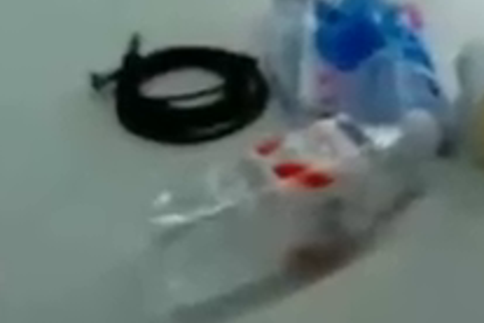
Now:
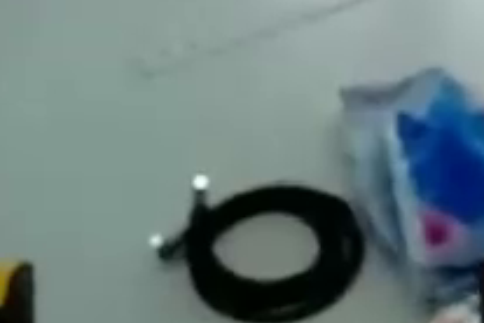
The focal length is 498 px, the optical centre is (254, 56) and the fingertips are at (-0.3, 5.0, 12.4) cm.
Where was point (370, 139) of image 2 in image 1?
[291, 20]
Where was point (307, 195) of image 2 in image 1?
[226, 56]
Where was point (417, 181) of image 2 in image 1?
[321, 48]
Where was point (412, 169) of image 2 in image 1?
[319, 41]
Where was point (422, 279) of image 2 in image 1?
[307, 118]
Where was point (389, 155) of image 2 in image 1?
[303, 31]
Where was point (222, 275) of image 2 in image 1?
[140, 102]
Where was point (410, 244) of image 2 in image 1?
[302, 89]
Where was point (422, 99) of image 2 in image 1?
out of view
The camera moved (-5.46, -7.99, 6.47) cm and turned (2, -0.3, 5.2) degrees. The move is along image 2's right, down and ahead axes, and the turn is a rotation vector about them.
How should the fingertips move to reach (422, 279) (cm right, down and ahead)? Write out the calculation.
In image 1: (307, 118)
Lens distortion: too large to triangulate
Estimated depth ≈ 25.2 cm
Right of the camera ≈ 9.6 cm
Down from the camera ≈ 12.7 cm
Offset = (right, down, depth) - fingertips = (9.6, 12.7, 25.2) - (-0.3, 5.0, 12.4) = (9.9, 7.7, 12.8) cm
Between the fingers? no
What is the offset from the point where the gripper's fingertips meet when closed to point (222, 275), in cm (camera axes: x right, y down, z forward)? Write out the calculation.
In image 1: (140, 102)
Lens distortion: too large to triangulate
Estimated depth ≈ 27.6 cm
Right of the camera ≈ -1.9 cm
Down from the camera ≈ 13.1 cm
Offset = (right, down, depth) - fingertips = (-1.9, 13.1, 27.6) - (-0.3, 5.0, 12.4) = (-1.6, 8.1, 15.2) cm
Between the fingers? no
